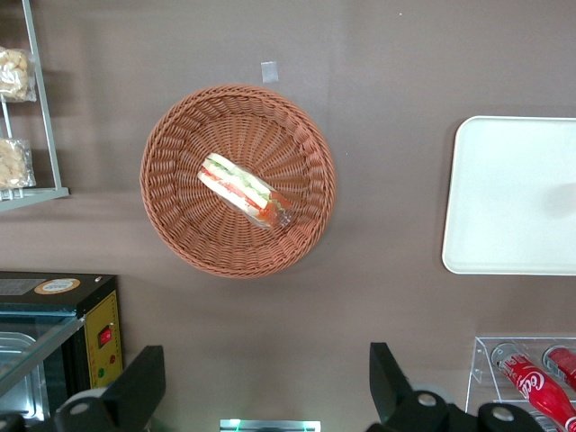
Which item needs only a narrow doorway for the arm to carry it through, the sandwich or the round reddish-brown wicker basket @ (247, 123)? The sandwich
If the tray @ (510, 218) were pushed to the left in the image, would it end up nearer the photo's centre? Yes
